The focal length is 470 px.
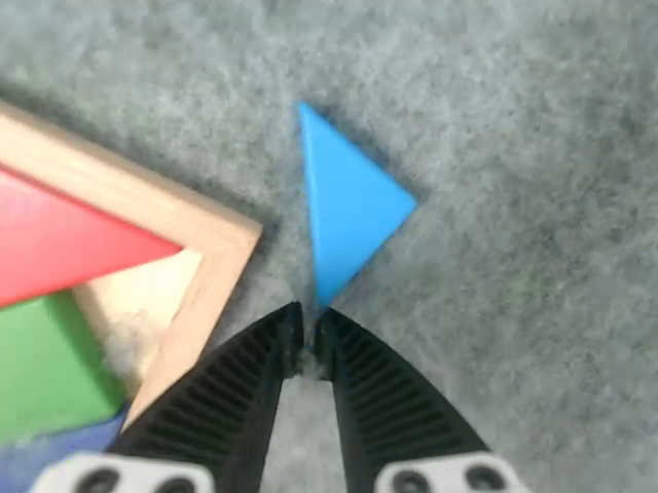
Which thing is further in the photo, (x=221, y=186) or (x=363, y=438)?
(x=221, y=186)

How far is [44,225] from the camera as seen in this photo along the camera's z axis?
102 mm

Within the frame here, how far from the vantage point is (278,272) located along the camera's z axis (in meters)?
0.119

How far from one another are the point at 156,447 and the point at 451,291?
0.258ft

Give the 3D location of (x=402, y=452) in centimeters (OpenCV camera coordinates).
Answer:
(1.3, 3.6, 8.0)

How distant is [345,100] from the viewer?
106 mm

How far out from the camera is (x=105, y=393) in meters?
0.119

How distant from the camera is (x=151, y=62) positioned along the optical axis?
3.97 inches

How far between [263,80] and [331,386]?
8.2 centimetres

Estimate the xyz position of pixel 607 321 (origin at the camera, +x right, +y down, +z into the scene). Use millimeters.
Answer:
(77, 22, 128)

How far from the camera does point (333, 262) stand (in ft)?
0.364

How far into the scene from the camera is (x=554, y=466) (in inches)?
5.57

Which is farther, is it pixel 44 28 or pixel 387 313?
pixel 387 313

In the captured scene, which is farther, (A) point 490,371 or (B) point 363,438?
(A) point 490,371

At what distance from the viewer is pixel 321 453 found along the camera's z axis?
0.137 m

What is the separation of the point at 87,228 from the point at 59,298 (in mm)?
22

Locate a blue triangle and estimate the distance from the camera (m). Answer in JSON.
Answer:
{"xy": [350, 200], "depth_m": 0.106}

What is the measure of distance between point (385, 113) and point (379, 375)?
58 mm
